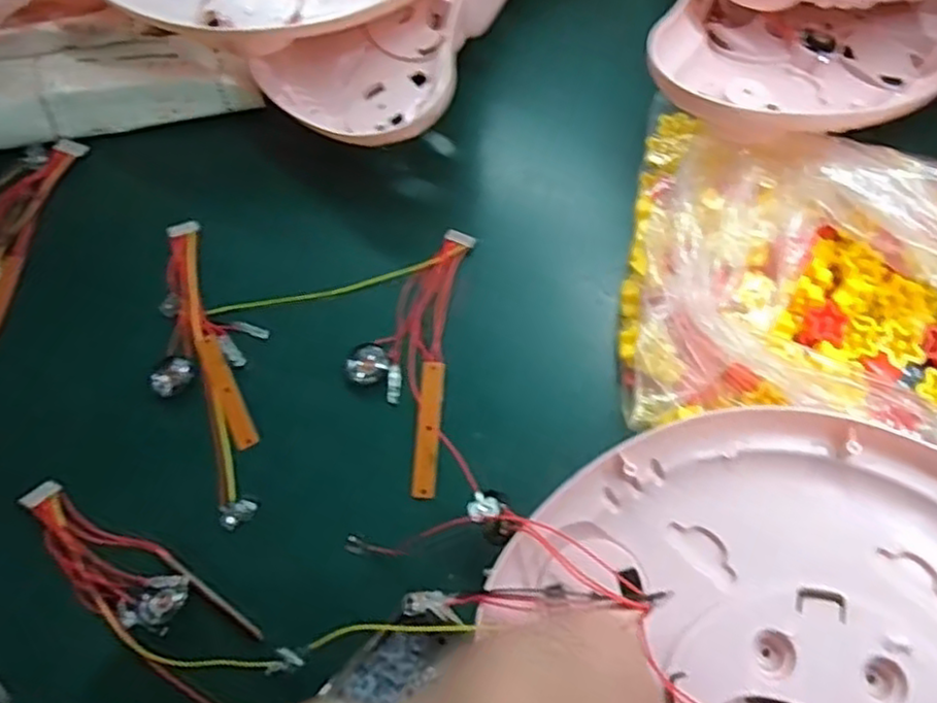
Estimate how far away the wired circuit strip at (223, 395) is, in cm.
45.5
